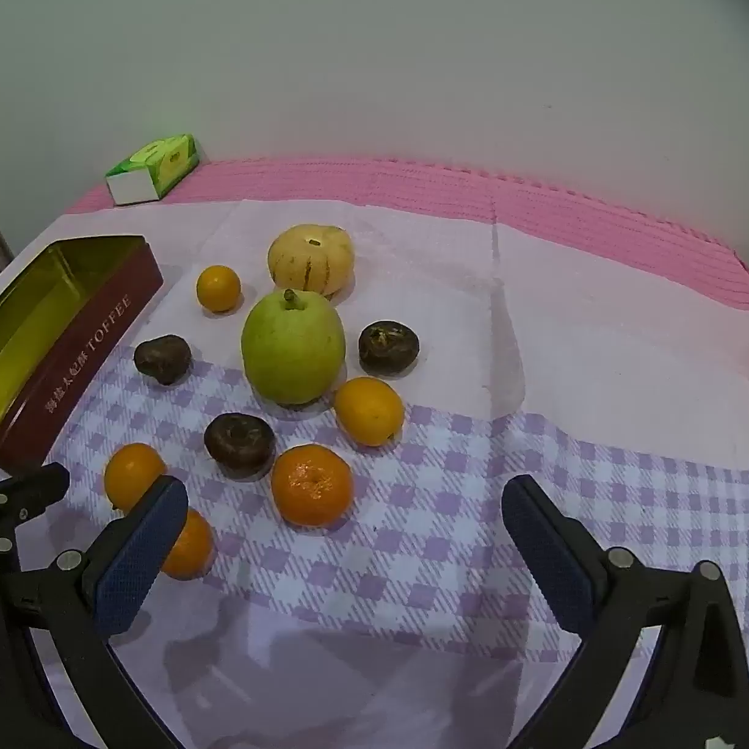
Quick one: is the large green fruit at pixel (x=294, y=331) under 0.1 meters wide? Yep.
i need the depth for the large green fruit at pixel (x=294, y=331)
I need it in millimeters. 193 millimeters.
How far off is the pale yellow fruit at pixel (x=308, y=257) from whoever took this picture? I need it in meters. 0.255 meters.
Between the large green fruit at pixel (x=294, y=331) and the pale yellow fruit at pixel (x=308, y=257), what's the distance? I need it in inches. 3.4 inches.
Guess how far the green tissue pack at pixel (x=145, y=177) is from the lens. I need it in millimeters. 428 millimeters.
